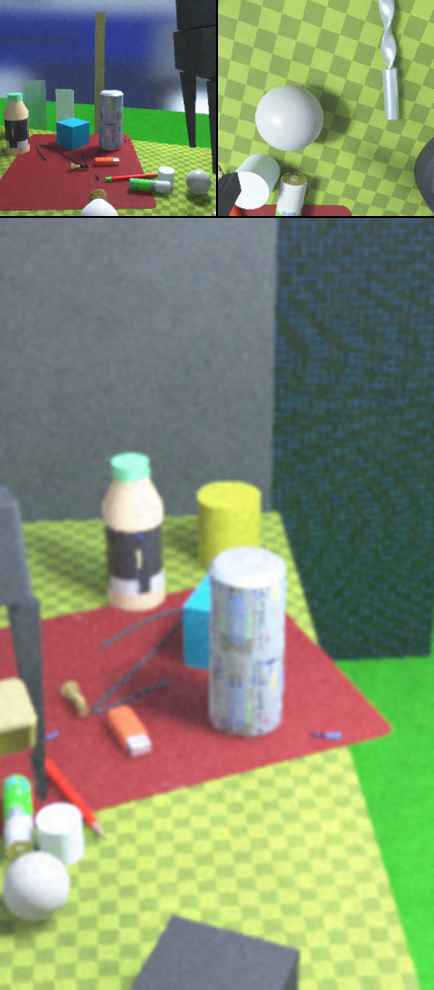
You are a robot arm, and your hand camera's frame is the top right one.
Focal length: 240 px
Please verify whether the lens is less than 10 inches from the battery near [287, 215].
Yes.
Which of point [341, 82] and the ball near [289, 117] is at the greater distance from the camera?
Point [341, 82].
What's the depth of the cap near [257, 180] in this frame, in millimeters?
153 millimeters.
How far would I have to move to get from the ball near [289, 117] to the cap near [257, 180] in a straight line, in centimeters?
5.1 centimeters.
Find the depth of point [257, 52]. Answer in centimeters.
16.4 centimeters.
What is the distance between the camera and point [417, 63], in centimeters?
15.7 centimeters.
